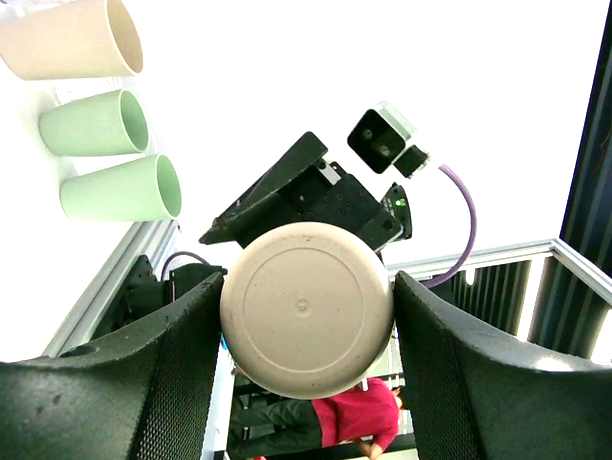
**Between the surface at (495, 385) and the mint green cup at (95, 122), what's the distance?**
Roughly 19.3 inches

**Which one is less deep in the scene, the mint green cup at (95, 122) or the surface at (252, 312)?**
The surface at (252, 312)

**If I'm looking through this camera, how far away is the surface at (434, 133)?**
Roughly 31.6 inches

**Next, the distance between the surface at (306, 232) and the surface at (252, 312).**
Roughly 1.2 inches

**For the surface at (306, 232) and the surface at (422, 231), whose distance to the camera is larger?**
The surface at (422, 231)

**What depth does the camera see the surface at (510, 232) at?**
Roughly 37.7 inches

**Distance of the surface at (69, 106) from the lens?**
Roughly 17.3 inches

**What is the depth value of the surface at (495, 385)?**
Roughly 2.4 inches

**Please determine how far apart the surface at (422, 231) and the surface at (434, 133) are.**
Roughly 10.0 inches

